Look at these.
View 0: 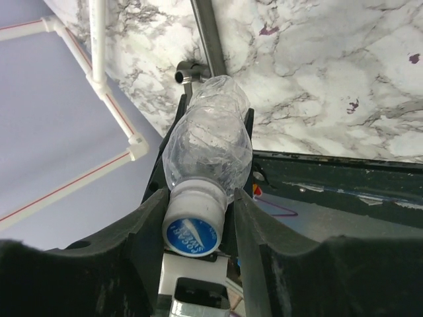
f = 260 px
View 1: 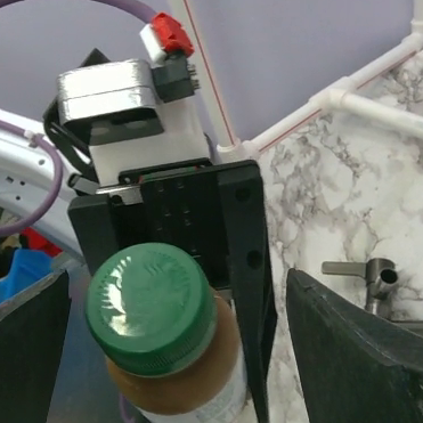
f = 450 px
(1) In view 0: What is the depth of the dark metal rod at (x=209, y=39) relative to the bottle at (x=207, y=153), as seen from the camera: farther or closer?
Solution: farther
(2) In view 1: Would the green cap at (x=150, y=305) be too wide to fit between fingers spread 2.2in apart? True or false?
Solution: false
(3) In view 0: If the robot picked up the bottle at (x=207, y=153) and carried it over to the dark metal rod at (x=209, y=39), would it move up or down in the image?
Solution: up
